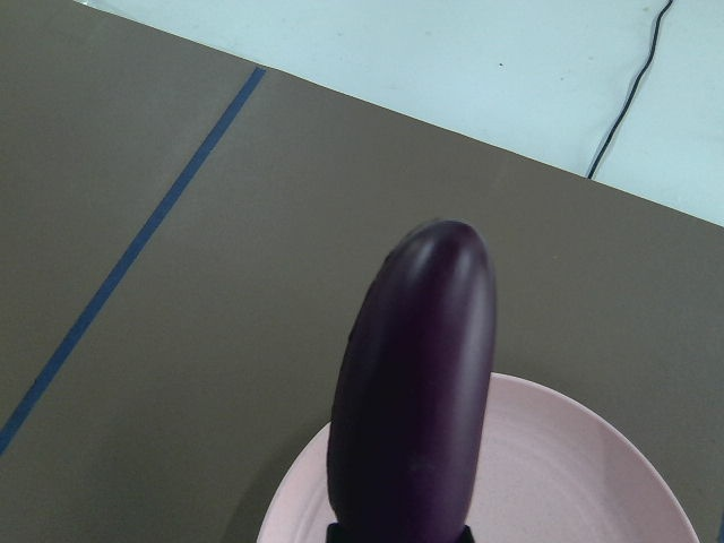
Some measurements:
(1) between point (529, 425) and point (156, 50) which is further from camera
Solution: point (156, 50)
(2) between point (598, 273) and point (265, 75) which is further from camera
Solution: point (265, 75)
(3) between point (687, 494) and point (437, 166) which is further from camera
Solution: point (437, 166)
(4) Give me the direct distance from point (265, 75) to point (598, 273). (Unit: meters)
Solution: roughly 0.295 meters
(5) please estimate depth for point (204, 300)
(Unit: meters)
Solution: roughly 0.350 meters
